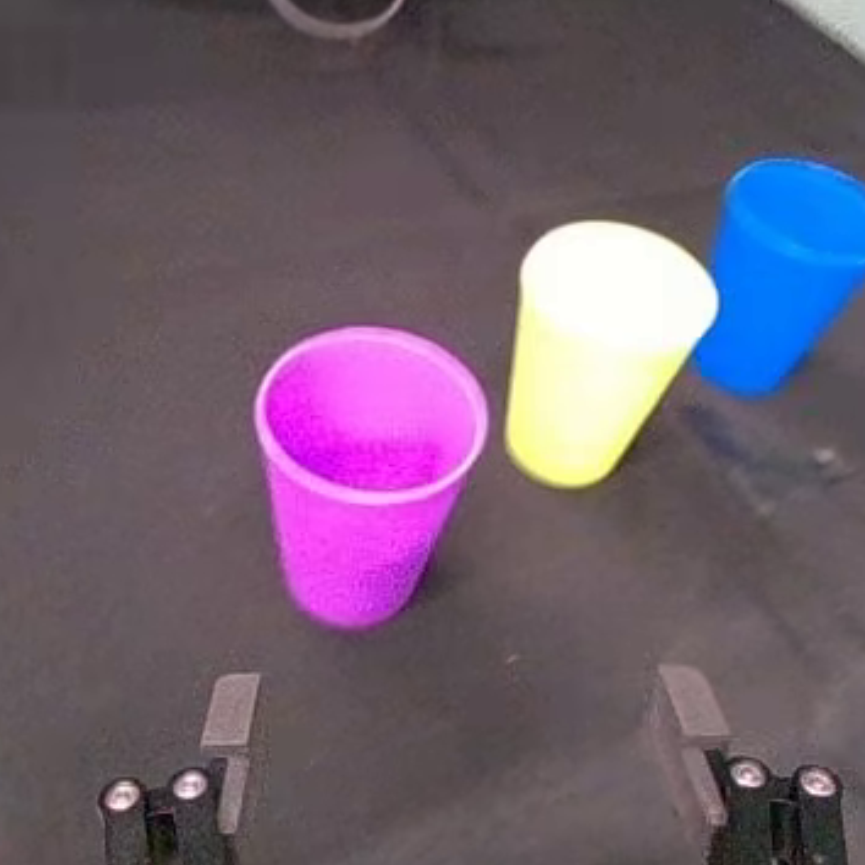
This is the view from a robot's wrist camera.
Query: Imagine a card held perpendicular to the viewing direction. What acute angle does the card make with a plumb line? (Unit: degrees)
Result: 48 deg
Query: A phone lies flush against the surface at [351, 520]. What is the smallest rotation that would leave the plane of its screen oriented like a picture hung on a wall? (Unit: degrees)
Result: 9 deg
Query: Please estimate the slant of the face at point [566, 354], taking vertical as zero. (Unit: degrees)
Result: 9 deg
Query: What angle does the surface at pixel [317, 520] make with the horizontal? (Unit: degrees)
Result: 81 deg
